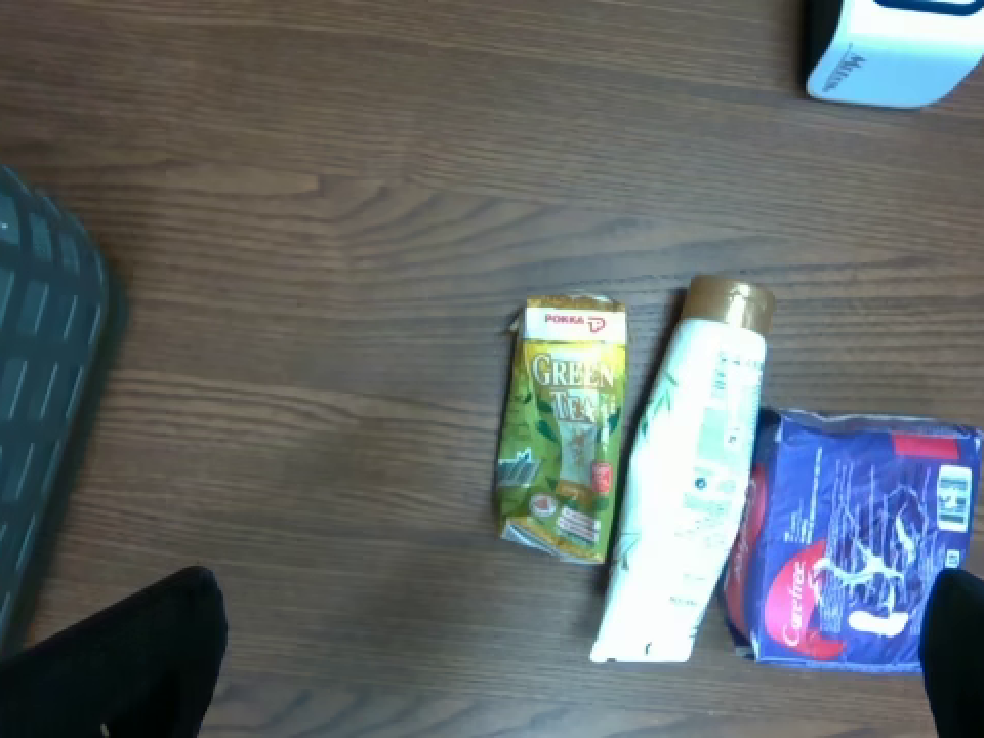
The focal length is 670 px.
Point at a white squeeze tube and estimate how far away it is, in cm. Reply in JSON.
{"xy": [689, 464], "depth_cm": 35.0}
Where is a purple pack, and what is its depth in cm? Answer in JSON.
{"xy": [857, 523], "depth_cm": 33.3}
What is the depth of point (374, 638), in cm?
36.4
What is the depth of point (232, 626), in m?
0.358
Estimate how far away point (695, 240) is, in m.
0.400
